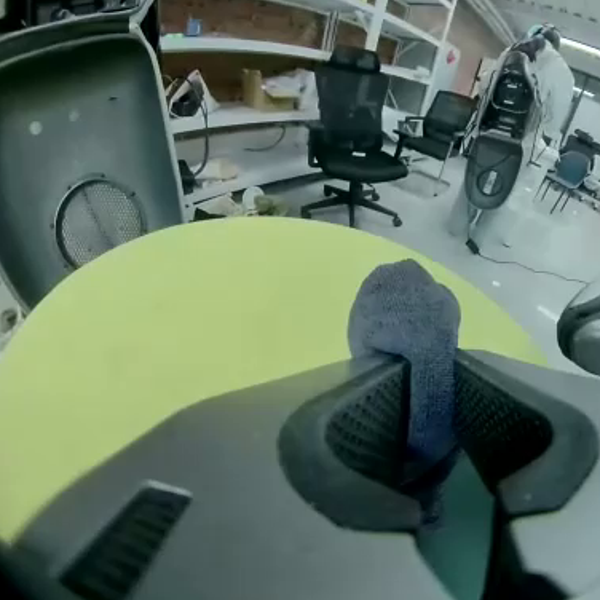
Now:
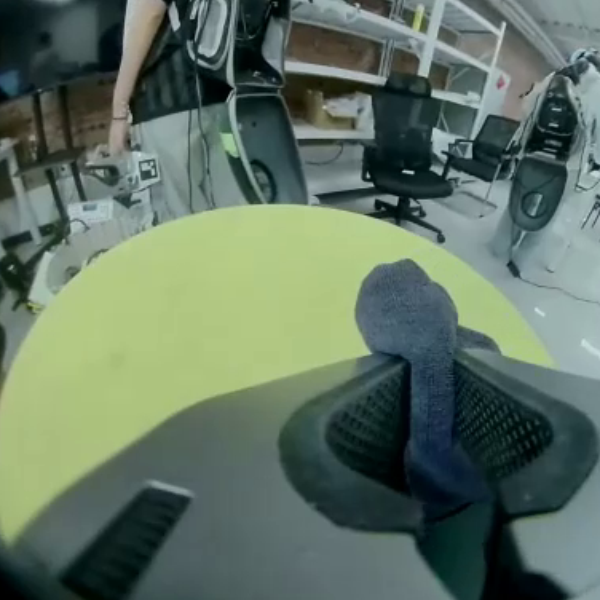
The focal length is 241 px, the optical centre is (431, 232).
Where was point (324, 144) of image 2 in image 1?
[265, 128]
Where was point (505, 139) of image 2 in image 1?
[456, 116]
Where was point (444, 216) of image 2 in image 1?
[398, 198]
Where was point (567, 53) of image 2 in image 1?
[517, 28]
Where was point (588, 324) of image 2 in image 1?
[542, 292]
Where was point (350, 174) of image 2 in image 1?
[294, 160]
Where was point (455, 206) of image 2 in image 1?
[409, 187]
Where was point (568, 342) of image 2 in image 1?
[527, 309]
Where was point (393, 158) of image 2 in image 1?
[341, 140]
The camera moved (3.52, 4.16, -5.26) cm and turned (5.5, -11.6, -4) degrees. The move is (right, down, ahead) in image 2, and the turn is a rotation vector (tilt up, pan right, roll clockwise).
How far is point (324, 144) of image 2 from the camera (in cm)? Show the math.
In image 1: (265, 128)
Lens distortion: too large to triangulate
Depth by eye ≈ 227.4 cm
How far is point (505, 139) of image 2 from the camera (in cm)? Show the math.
In image 1: (456, 116)
Lens distortion: too large to triangulate
Depth by eye ≈ 251.5 cm
